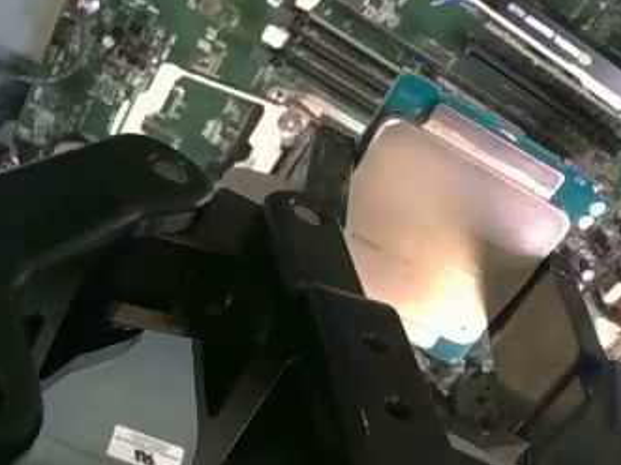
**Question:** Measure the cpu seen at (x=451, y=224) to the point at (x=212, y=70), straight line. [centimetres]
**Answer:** Roughly 23.0 cm

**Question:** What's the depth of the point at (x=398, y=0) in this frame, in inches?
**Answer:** Roughly 12.7 in

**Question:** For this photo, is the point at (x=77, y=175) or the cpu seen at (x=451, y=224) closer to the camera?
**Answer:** The point at (x=77, y=175)

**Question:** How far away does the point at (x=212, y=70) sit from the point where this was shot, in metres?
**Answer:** Roughly 0.347 m

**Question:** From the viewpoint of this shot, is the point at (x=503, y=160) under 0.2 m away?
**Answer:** Yes

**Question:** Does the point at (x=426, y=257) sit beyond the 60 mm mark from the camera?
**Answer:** Yes

